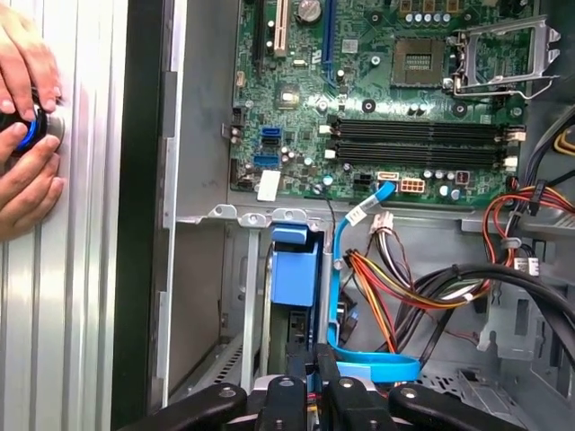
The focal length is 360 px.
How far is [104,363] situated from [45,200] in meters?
0.178

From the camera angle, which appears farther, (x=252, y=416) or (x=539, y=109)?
(x=539, y=109)

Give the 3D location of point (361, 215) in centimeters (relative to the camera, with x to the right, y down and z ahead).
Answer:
(5.3, -0.4, 25.7)

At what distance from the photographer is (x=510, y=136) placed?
10.85 inches

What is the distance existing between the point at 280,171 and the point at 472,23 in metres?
0.200

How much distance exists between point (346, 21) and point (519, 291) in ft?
0.847

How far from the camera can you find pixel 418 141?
297 mm

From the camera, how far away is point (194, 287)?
268 millimetres

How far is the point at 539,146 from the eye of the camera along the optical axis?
27.8 cm

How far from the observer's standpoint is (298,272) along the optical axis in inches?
6.99

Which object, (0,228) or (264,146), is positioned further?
(0,228)

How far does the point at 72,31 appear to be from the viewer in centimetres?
35.9

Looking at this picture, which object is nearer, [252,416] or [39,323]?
[252,416]

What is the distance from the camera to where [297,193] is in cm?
31.7

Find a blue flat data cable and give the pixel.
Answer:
(334, 294)

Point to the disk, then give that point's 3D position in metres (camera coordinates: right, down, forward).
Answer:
[296,270], at (0.004, 0.025, 0.178)

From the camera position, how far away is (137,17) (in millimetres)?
167

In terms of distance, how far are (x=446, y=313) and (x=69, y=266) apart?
376mm

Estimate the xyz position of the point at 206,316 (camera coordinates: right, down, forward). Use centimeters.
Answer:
(-6.8, 8.0, 29.4)
